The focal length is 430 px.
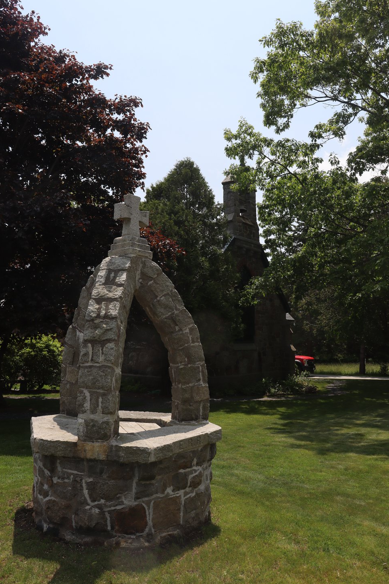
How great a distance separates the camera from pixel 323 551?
449 centimetres

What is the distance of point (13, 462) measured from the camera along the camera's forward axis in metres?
7.08

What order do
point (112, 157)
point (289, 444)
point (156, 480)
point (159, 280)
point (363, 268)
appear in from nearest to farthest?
point (156, 480), point (159, 280), point (289, 444), point (112, 157), point (363, 268)

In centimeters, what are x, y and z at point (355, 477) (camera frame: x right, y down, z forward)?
(263, 302, 704)

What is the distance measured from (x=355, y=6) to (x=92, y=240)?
1042cm

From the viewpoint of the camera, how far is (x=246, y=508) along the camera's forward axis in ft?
18.0

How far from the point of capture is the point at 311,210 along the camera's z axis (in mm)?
14125

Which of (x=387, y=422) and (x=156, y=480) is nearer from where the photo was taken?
(x=156, y=480)

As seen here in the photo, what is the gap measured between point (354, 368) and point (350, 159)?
67.0 ft

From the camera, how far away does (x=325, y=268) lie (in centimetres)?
1619

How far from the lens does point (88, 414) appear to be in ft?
14.0

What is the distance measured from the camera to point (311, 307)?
18.4 meters

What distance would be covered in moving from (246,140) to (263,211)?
2.78m

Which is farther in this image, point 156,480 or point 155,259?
point 155,259

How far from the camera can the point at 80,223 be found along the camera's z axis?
9.75 metres

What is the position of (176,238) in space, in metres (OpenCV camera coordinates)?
(-0.62, -1.84, 14.78)

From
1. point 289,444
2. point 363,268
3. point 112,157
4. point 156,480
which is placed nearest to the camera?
point 156,480

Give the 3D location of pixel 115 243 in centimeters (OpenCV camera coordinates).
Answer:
(-97, -59, 525)

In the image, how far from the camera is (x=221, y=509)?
5401 millimetres

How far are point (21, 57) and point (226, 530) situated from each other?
12.0 meters

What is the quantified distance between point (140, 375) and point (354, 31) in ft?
47.7

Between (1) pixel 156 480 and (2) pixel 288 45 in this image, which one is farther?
(2) pixel 288 45

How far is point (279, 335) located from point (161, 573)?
17.2 metres
